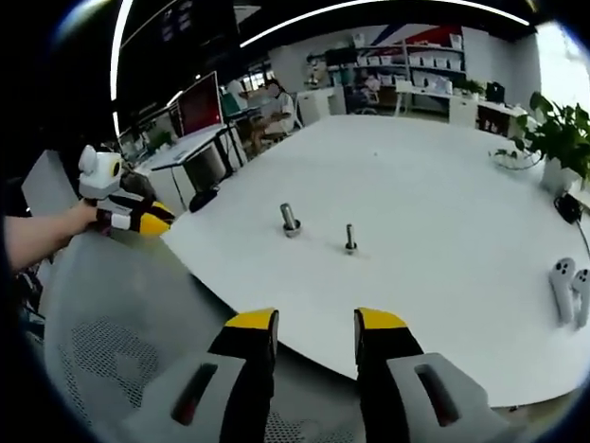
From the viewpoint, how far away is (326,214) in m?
0.431

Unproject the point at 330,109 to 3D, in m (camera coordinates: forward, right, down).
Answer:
(3.886, 0.765, -2.487)

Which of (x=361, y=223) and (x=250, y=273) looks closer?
(x=250, y=273)

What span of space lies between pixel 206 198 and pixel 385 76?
19.375 feet

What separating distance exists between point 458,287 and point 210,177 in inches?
110.31

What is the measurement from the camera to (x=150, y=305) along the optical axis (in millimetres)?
353

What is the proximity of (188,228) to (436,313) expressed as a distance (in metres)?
0.625

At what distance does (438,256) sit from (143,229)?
0.473 meters

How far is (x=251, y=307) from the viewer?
300 millimetres

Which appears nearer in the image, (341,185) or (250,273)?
(250,273)

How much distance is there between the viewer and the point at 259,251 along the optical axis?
0.396 metres

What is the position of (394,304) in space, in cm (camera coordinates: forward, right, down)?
(24.1, 13.9, 11.8)

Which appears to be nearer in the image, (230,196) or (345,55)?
(230,196)

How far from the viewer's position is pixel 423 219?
0.344 m

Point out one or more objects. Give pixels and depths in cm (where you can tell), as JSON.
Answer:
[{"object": "mesh chair", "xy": [122, 327]}, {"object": "thinner bolt", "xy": [350, 239], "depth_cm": 31.6}, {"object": "white table", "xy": [435, 185], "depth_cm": 41.3}, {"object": "potted plant", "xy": [558, 137]}, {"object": "thicker stud", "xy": [290, 221], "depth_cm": 38.4}]

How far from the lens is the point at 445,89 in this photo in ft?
6.475

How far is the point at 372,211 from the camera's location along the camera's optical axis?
40.0cm

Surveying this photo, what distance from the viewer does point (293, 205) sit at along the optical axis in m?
0.487
